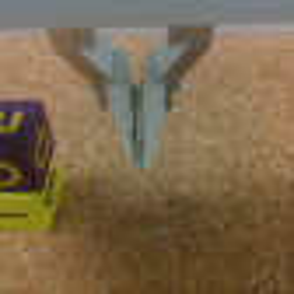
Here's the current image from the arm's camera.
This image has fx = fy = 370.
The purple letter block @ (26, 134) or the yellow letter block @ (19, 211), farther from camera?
The yellow letter block.
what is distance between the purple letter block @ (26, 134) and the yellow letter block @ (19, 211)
Straight line: 5.2 centimeters.
